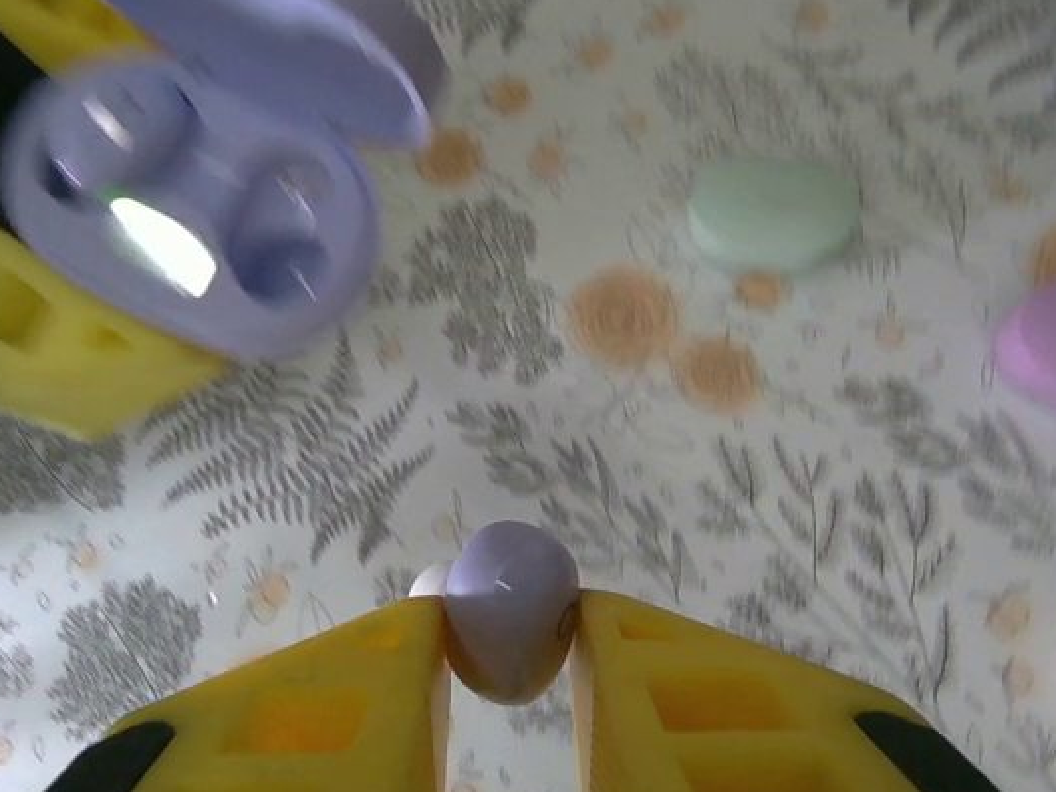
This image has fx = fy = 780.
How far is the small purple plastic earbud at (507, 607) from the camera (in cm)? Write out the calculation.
Physical size ≈ 2.1 cm
Edge pixels: (492, 700), (522, 522)
Apparent size = √((522 − 492)² + (700 − 522)²) = 181 px
Distance = focal length × physical size / apparent size = 780 × 2.1 / 181 = 9.0 cm
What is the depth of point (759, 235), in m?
0.278
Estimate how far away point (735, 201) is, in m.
0.284
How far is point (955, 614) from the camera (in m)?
0.250
